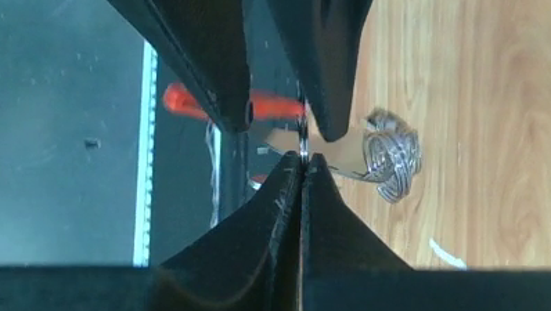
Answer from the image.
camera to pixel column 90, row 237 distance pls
It's 0.501 m away.

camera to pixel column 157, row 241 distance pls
It's 0.488 m away.

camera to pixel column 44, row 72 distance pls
It's 0.507 m away.

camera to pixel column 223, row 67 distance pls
It's 0.150 m away.

